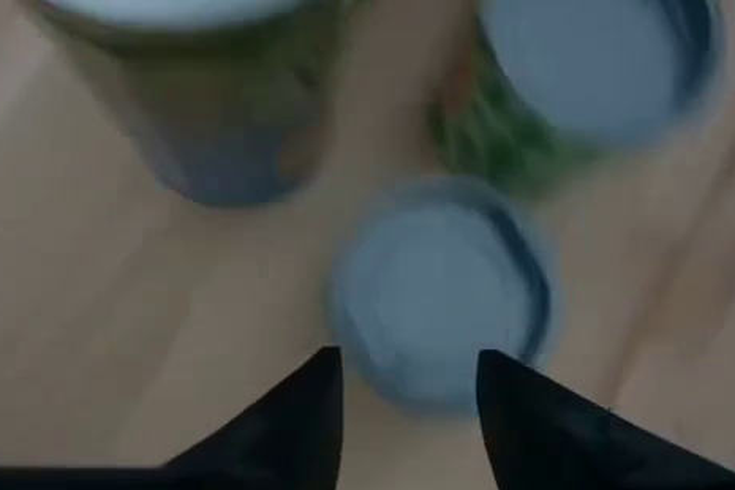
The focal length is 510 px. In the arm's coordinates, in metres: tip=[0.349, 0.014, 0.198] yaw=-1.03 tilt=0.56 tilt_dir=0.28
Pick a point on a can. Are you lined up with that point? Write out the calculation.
Can: pixel (206, 76)
Going straight down, the gripper lands at: (377, 381)
Offset right in the picture ~ -0.043 m
Offset up in the picture ~ 0.047 m
Picture right, in the arm's axes = (cos(yaw), sin(yaw)) = (cos(-1.03), sin(-1.03)) = (0.515, -0.857)
Picture up, in the arm's axes = (-sin(yaw), cos(yaw)) = (0.857, 0.515)
Move = offset right * picture right + offset up * picture up = -0.043 * (0.515, -0.857) + 0.047 * (0.857, 0.515) = (0.018, 0.061) m
New position = tip + move = (0.349, 0.014) + (0.018, 0.061) = (0.367, 0.075) m
Length of the move = sqrt(0.018**2 + 0.061**2) = 0.064 m
Lined up (within 0.02 m)? 0.064 >= 0.02, so no
